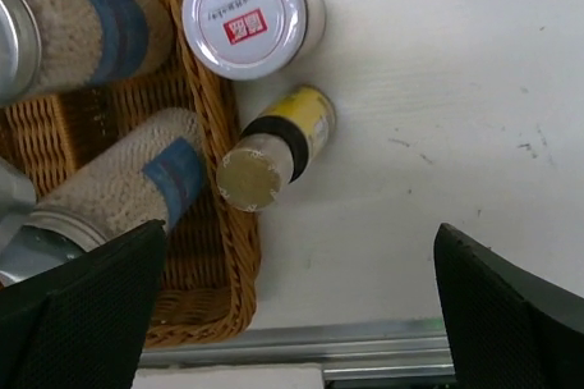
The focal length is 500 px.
For the white-and-red-lidded jar at (245, 15), what's the left/right correction for the gripper?

It comes to 3.1 cm left.

The small brown bottle at (274, 150) — left of the gripper or not? Return a boolean.

true

How far must I push the gripper forward so the fingertips line up with the small brown bottle at (274, 150)?

6.4 cm along the approach axis.

Estimate the camera's range to the white-and-red-lidded jar at (245, 15).

Depth: 24.5 cm.

